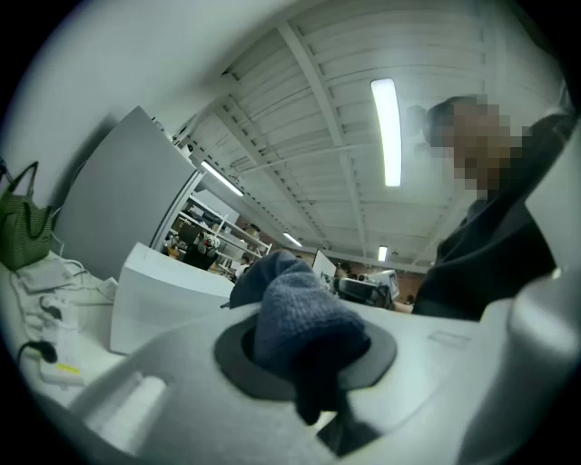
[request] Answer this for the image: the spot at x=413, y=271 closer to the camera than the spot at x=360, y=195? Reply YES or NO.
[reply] NO
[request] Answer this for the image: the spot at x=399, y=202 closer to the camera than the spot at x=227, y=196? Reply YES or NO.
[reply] YES
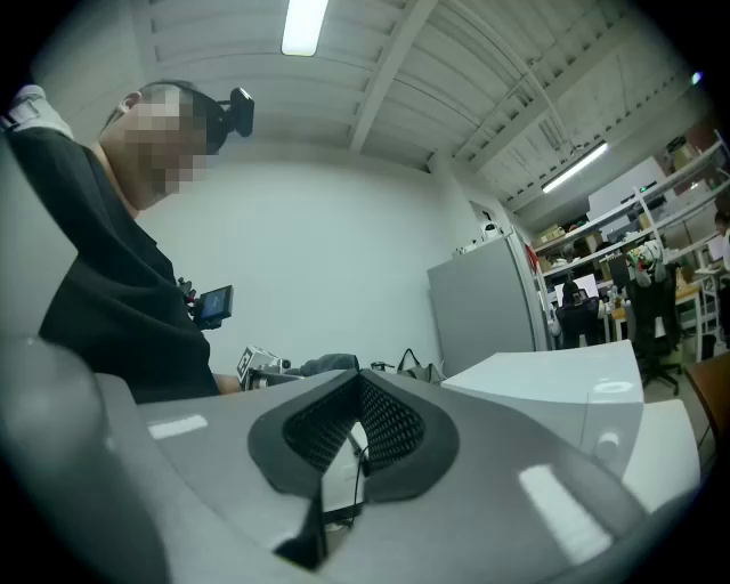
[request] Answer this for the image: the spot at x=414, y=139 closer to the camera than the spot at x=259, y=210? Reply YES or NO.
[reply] NO
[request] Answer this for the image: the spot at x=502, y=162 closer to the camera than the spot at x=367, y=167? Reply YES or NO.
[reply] NO
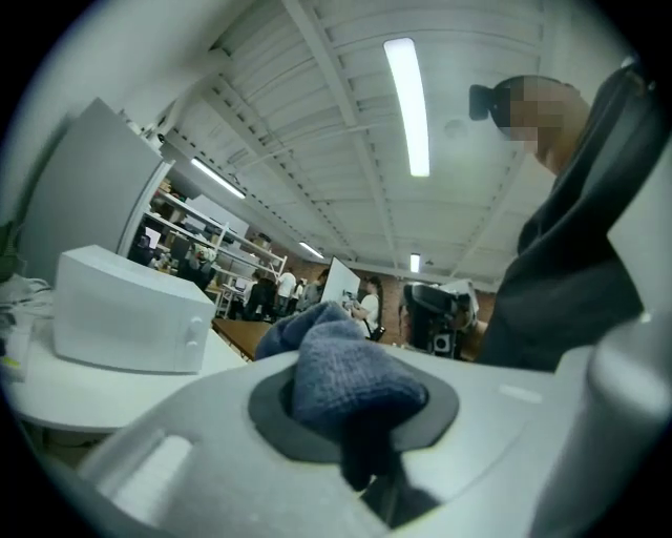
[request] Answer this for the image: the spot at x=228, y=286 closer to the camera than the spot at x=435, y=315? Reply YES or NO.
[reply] NO
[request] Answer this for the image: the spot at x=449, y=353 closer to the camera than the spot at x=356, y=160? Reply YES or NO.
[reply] YES
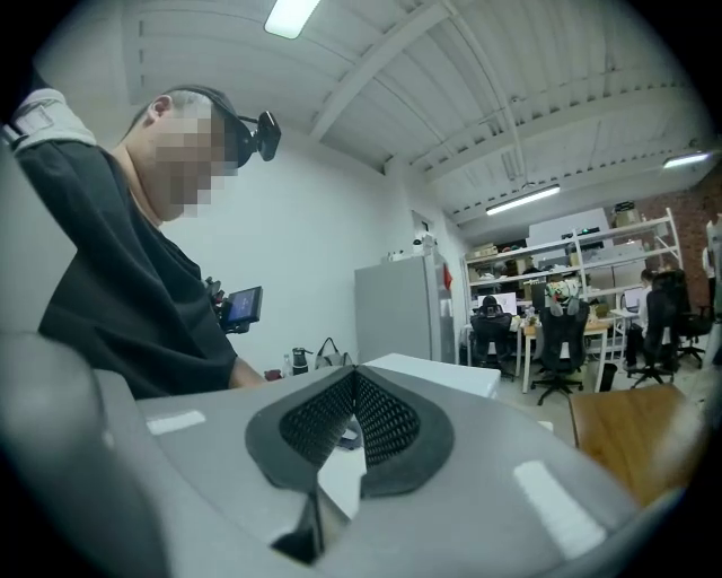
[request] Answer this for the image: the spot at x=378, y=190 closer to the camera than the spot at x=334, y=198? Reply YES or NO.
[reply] NO
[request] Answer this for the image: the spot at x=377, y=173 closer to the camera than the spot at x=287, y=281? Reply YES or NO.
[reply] NO
